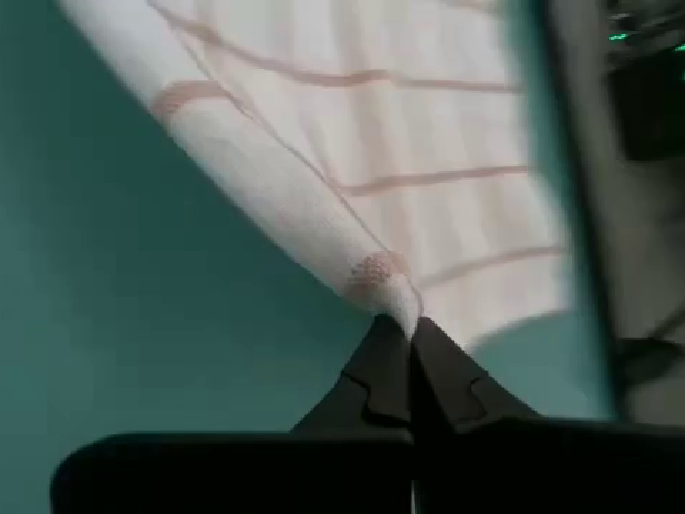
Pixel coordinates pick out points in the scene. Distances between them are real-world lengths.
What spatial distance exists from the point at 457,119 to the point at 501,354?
0.583 feet

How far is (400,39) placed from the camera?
1.039ft

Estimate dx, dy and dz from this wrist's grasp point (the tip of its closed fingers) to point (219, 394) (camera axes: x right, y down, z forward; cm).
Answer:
(-7.1, 4.7, 11.3)

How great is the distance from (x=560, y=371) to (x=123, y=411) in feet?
1.077

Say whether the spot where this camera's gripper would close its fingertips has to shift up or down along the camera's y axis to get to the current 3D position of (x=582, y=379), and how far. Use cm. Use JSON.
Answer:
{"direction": "down", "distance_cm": 8.6}

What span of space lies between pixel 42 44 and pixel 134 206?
0.250 feet

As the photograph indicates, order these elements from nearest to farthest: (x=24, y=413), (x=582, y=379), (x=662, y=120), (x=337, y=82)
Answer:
(x=24, y=413) < (x=337, y=82) < (x=582, y=379) < (x=662, y=120)

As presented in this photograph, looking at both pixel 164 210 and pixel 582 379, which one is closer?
pixel 164 210

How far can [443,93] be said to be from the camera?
33.7cm

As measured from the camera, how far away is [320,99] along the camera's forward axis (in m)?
0.267

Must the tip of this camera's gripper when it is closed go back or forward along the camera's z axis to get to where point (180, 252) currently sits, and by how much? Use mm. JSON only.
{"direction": "forward", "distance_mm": 110}

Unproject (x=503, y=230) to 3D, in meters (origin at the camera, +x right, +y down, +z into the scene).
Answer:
(0.124, -0.020, 0.358)

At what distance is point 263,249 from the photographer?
0.242 metres

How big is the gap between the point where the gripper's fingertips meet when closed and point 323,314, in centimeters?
15.1

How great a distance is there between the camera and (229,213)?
235 millimetres

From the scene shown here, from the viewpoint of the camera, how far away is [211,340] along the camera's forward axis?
0.223m

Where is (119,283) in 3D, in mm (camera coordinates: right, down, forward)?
(-98, 12, 205)

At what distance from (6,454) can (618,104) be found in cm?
302.9

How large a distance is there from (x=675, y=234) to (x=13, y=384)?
344.6 cm

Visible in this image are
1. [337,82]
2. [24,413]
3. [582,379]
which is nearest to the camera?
[24,413]

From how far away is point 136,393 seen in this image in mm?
205

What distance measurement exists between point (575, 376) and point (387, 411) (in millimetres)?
387

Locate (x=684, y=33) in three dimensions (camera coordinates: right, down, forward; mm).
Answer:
(1794, -1173, 2397)

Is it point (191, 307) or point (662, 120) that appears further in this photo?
point (662, 120)

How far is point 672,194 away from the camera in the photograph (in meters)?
2.875

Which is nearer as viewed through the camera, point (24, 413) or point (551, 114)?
point (24, 413)

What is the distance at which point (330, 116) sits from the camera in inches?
10.63
